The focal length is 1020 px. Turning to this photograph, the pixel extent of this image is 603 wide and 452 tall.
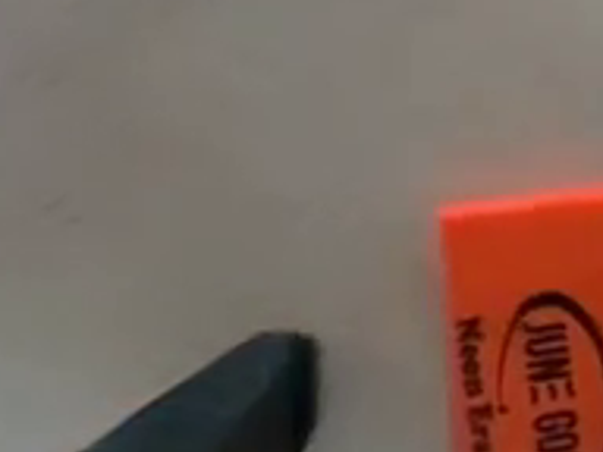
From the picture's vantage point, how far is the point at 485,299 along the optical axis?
0.100 m

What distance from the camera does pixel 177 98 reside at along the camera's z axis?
9.9 cm

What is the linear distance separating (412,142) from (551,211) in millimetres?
15

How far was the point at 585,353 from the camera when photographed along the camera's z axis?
0.102m

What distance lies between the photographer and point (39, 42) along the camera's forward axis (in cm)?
9.8

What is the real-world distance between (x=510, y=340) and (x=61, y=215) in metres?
0.047

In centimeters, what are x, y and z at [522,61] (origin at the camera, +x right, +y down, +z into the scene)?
(2.1, -1.6, 9.5)

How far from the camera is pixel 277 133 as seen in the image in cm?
9.9

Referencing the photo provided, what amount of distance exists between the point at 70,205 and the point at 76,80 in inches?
0.51

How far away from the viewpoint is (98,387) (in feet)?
0.364

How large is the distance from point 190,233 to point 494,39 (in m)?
0.036

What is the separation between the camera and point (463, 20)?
0.094 metres

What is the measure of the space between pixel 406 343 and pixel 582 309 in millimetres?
19

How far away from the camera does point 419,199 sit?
101mm

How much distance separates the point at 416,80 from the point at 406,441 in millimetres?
40

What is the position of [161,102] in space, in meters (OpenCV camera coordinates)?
(-0.013, -0.012, 0.099)

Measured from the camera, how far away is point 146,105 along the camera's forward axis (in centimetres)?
10.0

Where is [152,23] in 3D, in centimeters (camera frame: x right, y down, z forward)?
(-1.4, -1.9, 9.7)
